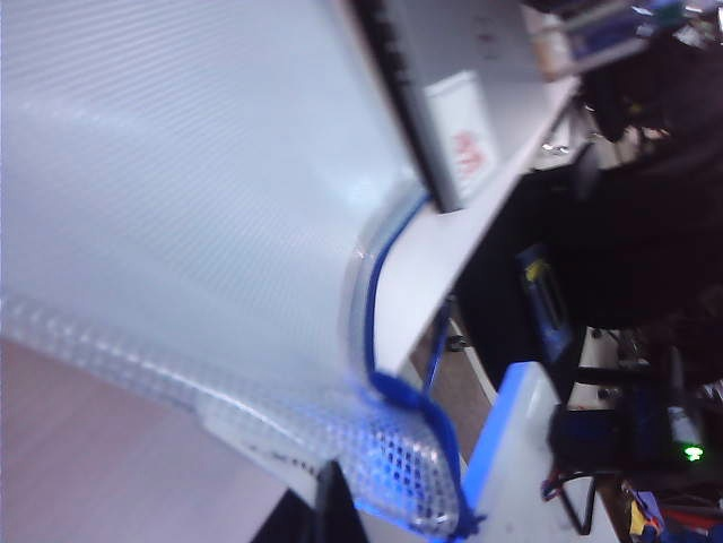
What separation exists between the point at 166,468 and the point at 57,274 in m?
0.087

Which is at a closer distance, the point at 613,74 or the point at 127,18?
the point at 127,18

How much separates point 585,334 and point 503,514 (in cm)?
101.9

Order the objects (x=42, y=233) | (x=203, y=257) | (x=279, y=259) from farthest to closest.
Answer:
1. (x=279, y=259)
2. (x=203, y=257)
3. (x=42, y=233)

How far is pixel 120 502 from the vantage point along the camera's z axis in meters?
0.193

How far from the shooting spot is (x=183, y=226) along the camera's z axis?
230mm

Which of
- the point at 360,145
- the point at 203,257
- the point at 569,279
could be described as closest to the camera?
the point at 203,257

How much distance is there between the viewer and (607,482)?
51.3 cm

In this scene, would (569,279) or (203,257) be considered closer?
(203,257)

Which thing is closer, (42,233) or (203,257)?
(42,233)

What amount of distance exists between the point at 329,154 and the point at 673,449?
1.228 feet

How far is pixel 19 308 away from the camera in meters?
0.175

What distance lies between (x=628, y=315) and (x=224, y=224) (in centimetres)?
119.9

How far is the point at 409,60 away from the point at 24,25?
24.6 centimetres

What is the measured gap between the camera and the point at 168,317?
0.217 meters

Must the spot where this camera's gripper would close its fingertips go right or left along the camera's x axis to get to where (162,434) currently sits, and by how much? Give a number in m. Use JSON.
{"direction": "left", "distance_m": 0.076}

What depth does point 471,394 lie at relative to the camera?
1.782m

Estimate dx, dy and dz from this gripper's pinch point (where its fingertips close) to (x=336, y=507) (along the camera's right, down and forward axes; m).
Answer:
(0.004, 0.000, -0.012)

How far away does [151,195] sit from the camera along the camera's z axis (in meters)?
0.220

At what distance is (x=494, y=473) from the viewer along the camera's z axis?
0.424 metres

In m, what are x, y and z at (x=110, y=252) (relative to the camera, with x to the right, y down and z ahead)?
(-0.102, -0.008, 0.202)

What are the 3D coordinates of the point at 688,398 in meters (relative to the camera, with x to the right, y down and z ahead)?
(0.284, 0.113, 0.461)

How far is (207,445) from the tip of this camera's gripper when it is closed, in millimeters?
149

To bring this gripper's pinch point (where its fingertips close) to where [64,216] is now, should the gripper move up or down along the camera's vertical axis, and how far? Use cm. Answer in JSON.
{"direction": "up", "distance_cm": 5.9}

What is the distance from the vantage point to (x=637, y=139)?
3115 millimetres

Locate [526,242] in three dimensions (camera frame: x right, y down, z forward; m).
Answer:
(0.343, -0.067, 1.131)

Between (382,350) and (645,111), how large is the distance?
3206 millimetres
